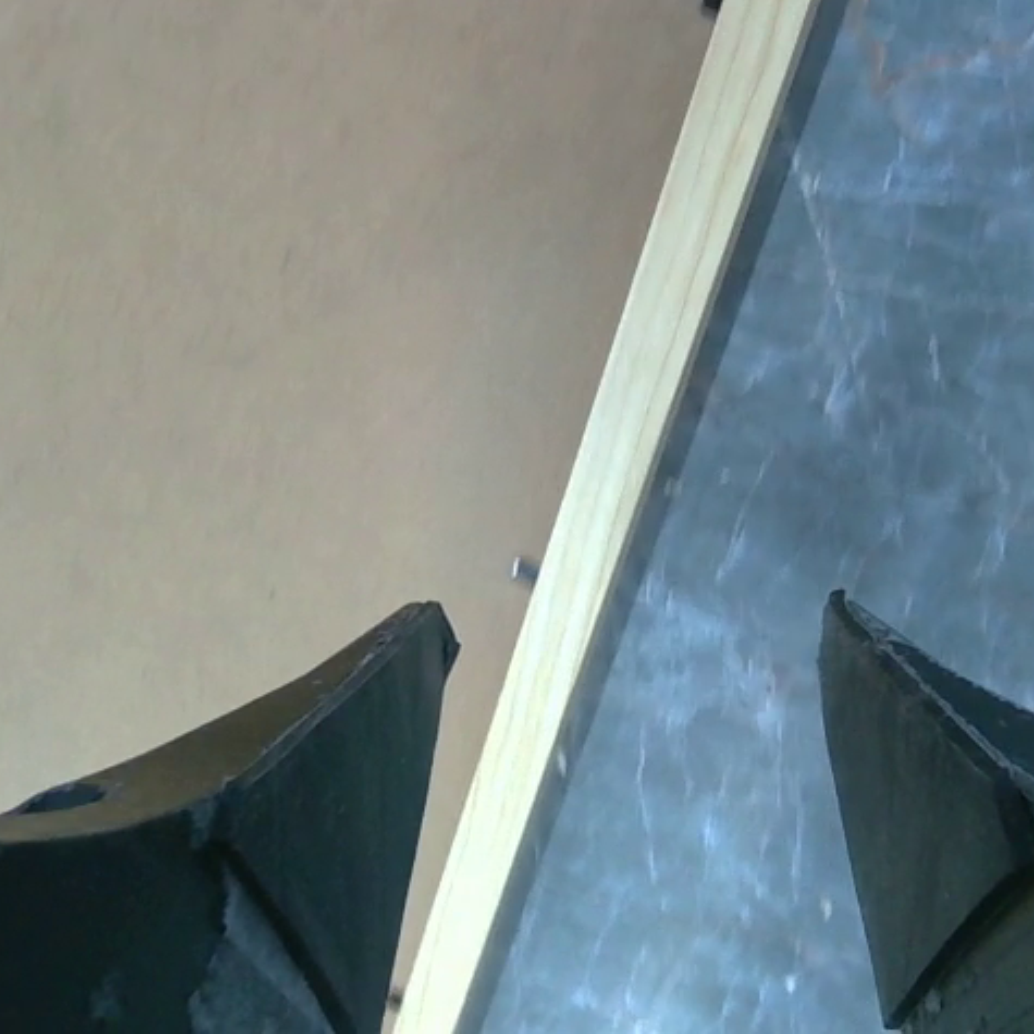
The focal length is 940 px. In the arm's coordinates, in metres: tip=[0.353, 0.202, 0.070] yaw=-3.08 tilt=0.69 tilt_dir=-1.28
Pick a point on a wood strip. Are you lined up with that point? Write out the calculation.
Wood strip: pixel (647, 375)
Going straight down, the gripper lands at: (685, 530)
Offset right in the image ≈ -0.008 m
Offset up in the image ≈ 0.035 m
Image right, in the arm's axes = (cos(yaw), sin(yaw)) = (cos(-3.08), sin(-3.08)) = (-0.998, -0.062)
Image up, in the arm's axes = (-sin(yaw), cos(yaw)) = (0.062, -0.998)
Move = offset right · image right + offset up · image up = -0.008 · (-0.998, -0.062) + 0.035 · (0.062, -0.998) = (0.010, -0.034) m
Goal = tip + move = (0.353, 0.202) + (0.010, -0.034) = (0.363, 0.168) m
Distance to move = √(0.010² + (-0.034)²) = 0.035 m
Lined up (within 0.02 m)? 0.035 ≥ 0.02, so no
